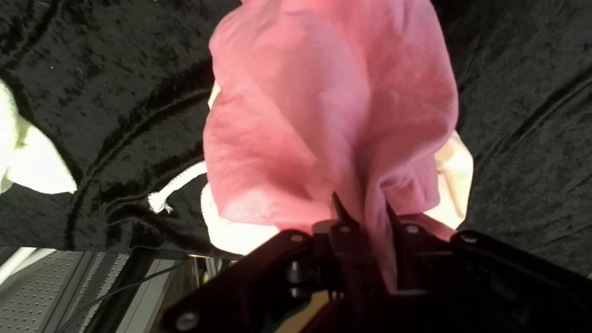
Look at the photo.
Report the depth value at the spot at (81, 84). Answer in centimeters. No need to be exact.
36 cm
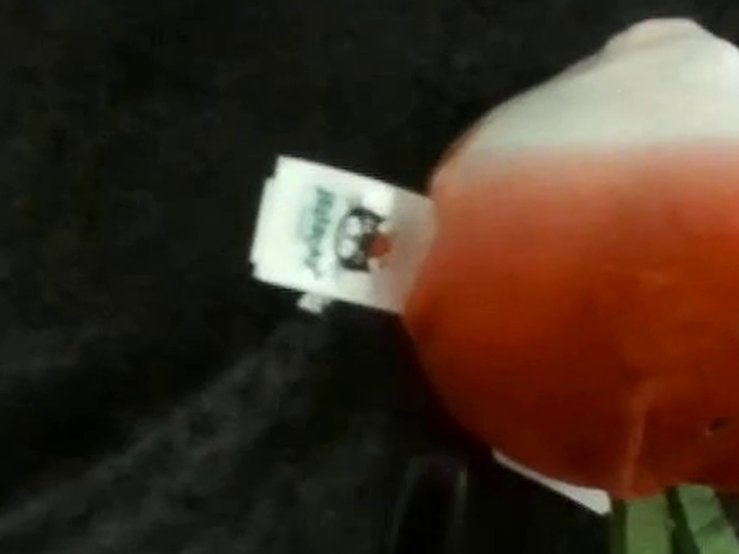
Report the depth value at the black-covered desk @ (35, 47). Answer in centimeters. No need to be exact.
23 cm
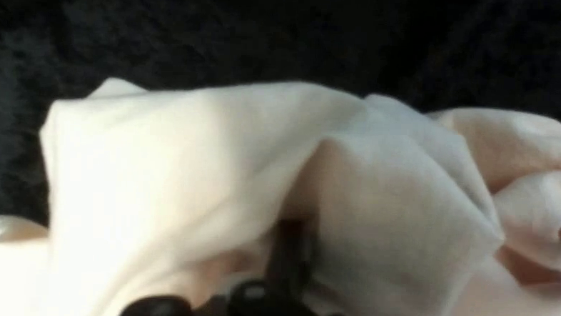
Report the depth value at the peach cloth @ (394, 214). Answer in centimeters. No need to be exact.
14 cm
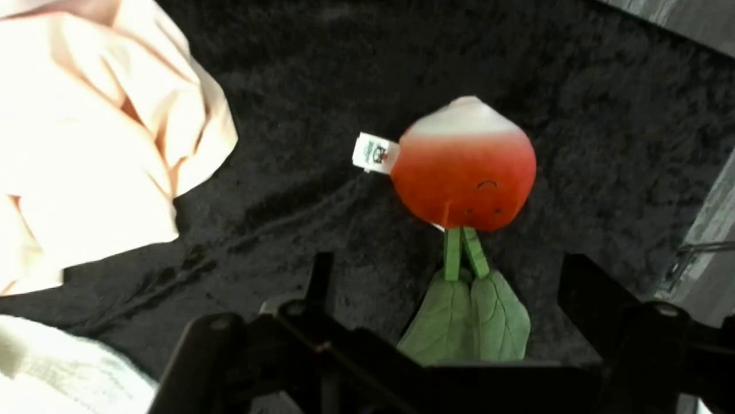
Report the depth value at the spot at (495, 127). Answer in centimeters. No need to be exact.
23 cm
